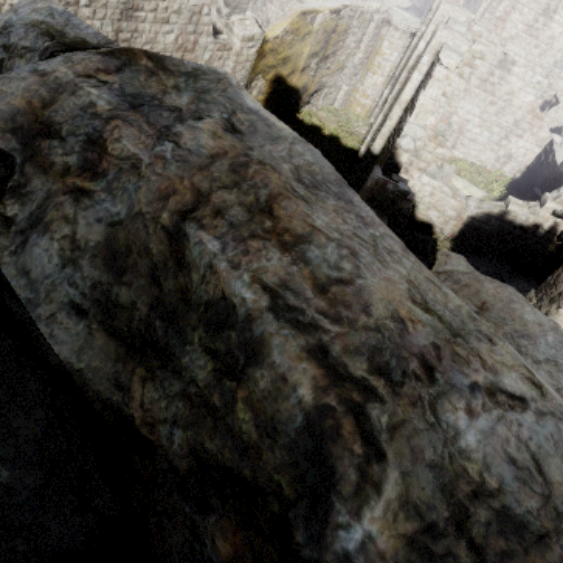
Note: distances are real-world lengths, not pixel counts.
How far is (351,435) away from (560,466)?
0.60 meters

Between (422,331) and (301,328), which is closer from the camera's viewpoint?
(301,328)

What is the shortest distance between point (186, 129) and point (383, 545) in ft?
4.70

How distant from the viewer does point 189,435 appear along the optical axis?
149 cm

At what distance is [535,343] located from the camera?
5.17 metres

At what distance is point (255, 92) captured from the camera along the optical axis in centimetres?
2420

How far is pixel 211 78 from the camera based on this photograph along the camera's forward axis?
2.03m

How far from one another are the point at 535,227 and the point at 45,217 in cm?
2362

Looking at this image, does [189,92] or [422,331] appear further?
[189,92]

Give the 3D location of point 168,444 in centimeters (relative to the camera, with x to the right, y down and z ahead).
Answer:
(-33, 47, 153)

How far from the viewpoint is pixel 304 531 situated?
123cm

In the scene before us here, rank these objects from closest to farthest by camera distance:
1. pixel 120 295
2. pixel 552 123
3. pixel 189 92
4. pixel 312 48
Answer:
1. pixel 120 295
2. pixel 189 92
3. pixel 312 48
4. pixel 552 123

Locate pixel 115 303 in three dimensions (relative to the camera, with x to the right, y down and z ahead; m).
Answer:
(-0.54, 0.06, 1.63)

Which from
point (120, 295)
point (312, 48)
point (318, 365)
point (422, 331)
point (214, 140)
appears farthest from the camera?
point (312, 48)

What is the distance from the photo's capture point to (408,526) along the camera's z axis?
1.21m

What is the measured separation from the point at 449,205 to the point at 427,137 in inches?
137

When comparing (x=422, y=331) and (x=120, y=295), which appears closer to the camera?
(x=422, y=331)

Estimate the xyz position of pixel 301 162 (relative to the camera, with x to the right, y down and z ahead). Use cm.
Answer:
(7, -44, 178)

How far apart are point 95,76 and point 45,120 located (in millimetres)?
264

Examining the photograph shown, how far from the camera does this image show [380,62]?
90.3 feet

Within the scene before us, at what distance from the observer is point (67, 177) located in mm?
1788

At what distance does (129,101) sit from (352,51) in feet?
93.6

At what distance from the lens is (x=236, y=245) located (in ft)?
5.00
